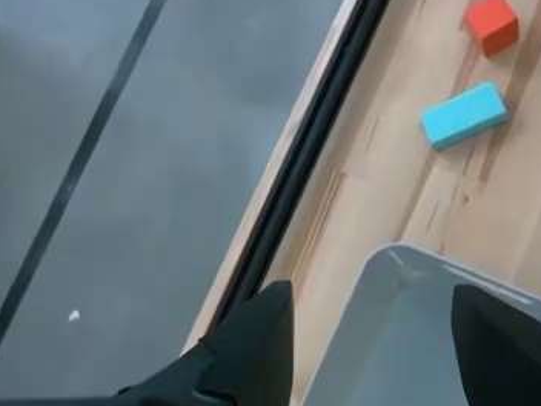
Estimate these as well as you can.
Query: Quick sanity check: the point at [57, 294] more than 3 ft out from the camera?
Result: Yes
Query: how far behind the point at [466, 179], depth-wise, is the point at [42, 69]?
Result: 6 ft
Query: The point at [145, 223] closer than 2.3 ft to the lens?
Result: No
